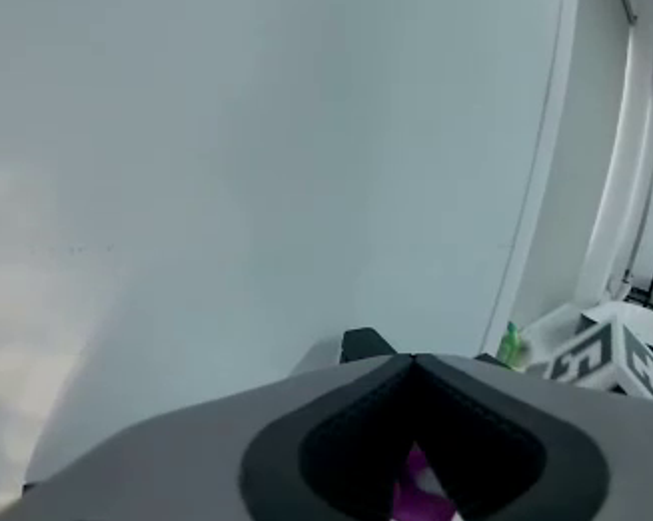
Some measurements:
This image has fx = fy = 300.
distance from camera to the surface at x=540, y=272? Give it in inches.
45.2 inches or so.
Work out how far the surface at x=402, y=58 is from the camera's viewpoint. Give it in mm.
The camera is 285 millimetres from the surface at x=402, y=58.
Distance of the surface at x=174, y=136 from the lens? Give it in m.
That's 0.230 metres.
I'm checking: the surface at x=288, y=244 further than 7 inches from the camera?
yes
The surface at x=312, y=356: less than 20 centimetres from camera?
no
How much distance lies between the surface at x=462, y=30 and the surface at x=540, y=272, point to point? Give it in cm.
Around 122.1 centimetres, point to point.
